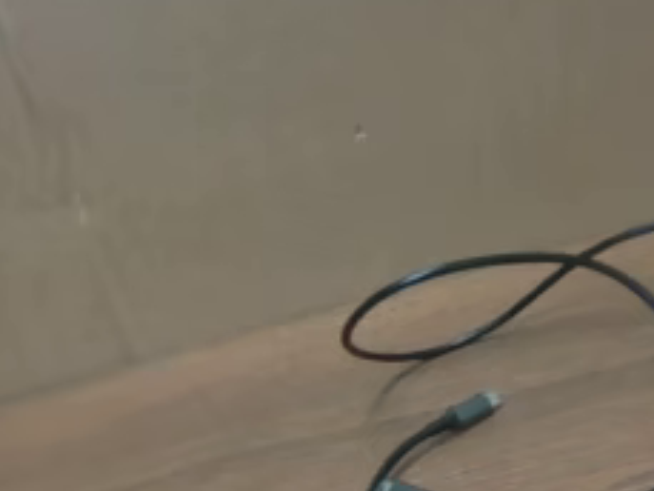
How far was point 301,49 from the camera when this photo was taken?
58.8 centimetres

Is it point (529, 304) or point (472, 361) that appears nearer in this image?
point (472, 361)

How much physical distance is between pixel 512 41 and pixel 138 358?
13.02 inches

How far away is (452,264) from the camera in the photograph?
629 millimetres

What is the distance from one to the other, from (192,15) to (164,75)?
0.135 feet

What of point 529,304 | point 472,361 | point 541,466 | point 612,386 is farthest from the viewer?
point 529,304

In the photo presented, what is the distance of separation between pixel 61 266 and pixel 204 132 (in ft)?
0.450

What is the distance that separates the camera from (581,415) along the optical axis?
0.440 meters

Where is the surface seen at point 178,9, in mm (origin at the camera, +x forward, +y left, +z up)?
(581, 90, 142)

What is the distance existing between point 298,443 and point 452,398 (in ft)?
0.283

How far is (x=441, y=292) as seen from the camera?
0.615m

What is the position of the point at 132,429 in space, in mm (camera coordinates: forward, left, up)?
(564, 119, -114)

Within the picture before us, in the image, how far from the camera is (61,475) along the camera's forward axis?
53.5 cm

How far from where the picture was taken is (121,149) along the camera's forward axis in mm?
610

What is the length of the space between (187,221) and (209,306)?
6.3cm

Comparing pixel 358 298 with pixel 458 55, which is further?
pixel 358 298

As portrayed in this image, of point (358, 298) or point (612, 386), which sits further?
point (358, 298)

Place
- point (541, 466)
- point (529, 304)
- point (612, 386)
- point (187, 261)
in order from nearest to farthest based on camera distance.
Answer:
point (541, 466) → point (612, 386) → point (529, 304) → point (187, 261)

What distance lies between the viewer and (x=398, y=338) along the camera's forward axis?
57.5cm

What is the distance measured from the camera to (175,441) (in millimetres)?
536

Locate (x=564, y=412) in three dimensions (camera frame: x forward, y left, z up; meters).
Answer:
(0.447, -0.117, -0.082)

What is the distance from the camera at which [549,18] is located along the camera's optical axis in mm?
581

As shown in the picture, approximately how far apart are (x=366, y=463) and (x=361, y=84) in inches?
9.90
